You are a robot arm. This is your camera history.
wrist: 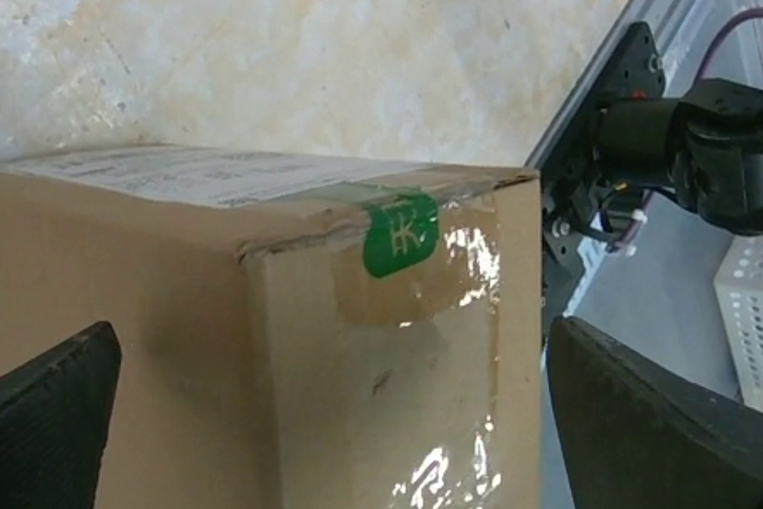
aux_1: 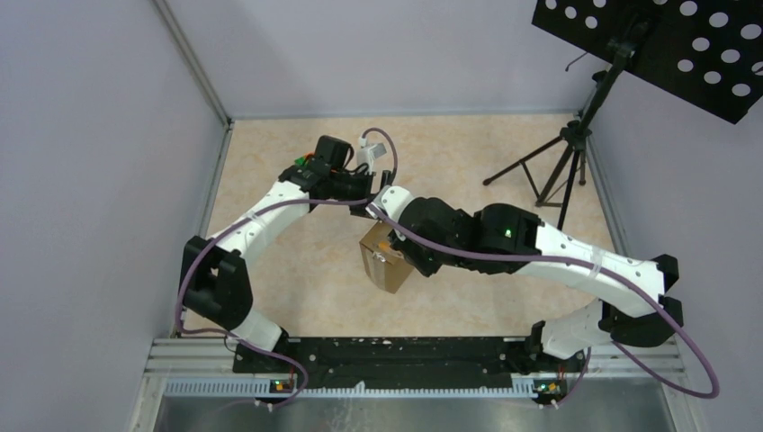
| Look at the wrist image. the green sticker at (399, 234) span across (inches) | 0.6 |
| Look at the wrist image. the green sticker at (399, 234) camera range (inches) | 5.8 |
